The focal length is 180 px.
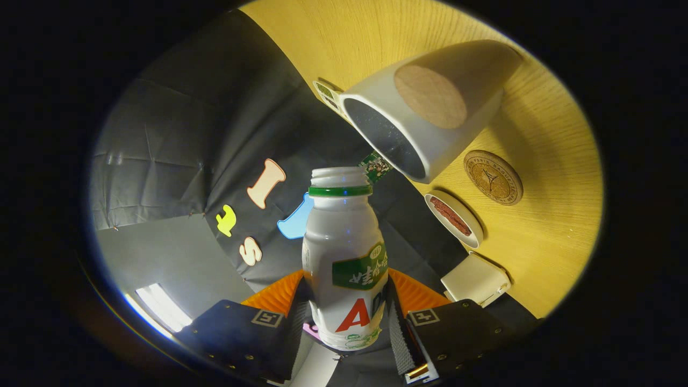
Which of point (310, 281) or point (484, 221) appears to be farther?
point (484, 221)

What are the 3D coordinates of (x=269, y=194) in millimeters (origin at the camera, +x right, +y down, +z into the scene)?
(-435, -39, 902)

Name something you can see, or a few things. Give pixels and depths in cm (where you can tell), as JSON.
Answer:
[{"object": "round cork coaster", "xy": [493, 178], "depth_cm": 13.4}, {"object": "white plastic bottle", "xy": [344, 258], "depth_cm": 9.2}, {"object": "wooden table", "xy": [559, 178]}, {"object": "white cup", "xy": [430, 107]}, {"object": "small white dish", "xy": [454, 217]}]

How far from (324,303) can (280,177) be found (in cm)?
87.6

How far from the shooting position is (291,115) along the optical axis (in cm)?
82.4

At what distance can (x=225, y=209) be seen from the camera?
40.83 inches

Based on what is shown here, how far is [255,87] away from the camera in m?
0.616

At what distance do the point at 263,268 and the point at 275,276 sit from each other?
10.3 cm

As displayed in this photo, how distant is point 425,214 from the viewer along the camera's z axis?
0.654 m

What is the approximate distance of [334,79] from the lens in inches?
10.45

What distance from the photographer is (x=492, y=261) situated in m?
0.303

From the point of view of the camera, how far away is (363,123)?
11.0 centimetres

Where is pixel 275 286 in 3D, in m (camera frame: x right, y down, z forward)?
(-0.050, 0.067, 0.099)

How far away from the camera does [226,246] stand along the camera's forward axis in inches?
42.45

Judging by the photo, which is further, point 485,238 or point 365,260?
point 485,238

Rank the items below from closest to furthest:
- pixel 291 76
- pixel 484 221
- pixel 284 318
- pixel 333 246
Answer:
1. pixel 284 318
2. pixel 333 246
3. pixel 484 221
4. pixel 291 76

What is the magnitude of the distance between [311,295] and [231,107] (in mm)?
999

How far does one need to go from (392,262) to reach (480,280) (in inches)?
17.36
